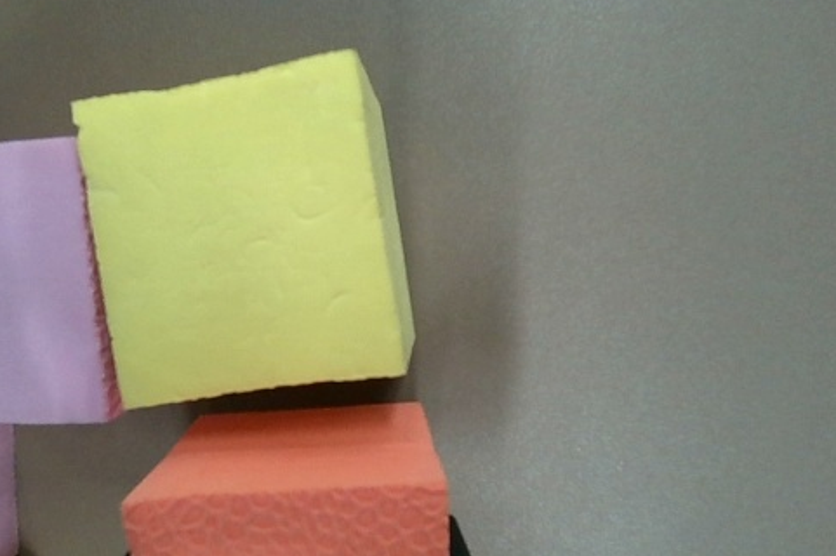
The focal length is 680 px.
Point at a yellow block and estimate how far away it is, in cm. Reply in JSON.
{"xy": [242, 191], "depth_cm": 13.1}
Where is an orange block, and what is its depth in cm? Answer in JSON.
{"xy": [287, 532], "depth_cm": 11.9}
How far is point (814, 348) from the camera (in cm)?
17.7
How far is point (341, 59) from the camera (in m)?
0.13
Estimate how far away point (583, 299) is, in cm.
18.3
